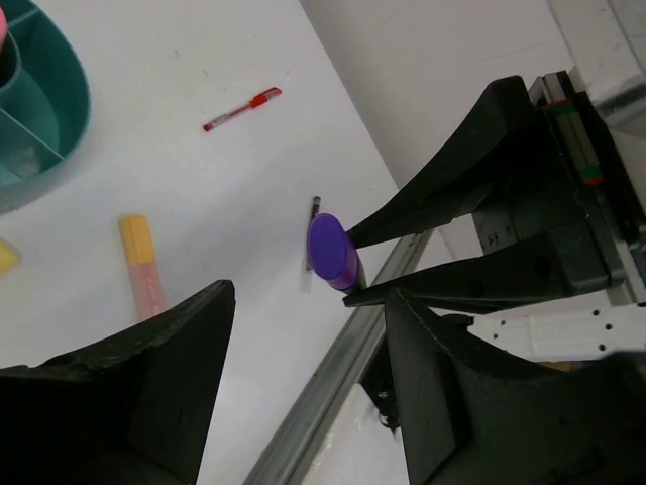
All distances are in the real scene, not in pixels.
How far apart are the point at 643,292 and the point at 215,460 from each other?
38.7cm

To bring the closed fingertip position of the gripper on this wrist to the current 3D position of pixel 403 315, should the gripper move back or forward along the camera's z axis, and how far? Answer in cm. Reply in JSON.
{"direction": "back", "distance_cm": 3.9}

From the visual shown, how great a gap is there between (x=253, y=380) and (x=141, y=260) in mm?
179

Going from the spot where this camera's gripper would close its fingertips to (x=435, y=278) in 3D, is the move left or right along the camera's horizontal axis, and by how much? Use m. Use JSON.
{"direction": "right", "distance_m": 0.054}

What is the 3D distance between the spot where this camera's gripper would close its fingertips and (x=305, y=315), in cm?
36.9

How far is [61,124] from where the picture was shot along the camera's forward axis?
307 mm

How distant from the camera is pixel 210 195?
44.1cm

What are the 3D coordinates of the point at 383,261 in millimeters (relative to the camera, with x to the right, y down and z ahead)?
(101, 25, 668)

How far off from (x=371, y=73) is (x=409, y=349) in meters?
0.69

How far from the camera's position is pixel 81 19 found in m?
0.37

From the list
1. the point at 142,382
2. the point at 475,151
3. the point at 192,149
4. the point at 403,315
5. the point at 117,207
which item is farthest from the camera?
the point at 192,149

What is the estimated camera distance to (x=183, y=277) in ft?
1.31

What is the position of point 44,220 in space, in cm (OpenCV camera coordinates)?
(-22.6, -2.1, 31.9)

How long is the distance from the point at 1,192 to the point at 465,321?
0.49m

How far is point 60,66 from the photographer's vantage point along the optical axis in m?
0.28

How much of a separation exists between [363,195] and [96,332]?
0.45 meters

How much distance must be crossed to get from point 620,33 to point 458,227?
752 millimetres

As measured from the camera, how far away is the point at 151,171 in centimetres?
39.6

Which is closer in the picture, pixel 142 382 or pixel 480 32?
pixel 142 382

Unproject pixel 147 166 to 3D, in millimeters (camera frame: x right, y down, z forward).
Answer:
(-175, -80, 393)

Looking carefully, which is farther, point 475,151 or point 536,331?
point 536,331

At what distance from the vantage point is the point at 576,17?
0.260 feet

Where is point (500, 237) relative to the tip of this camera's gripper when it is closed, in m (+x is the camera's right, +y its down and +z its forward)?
(0.088, -0.020, 0.034)

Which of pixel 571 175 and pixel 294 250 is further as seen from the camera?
pixel 294 250

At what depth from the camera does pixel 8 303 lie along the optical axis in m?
0.29

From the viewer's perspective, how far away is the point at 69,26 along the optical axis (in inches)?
14.33

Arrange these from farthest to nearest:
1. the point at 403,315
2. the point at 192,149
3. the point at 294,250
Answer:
the point at 294,250 → the point at 192,149 → the point at 403,315
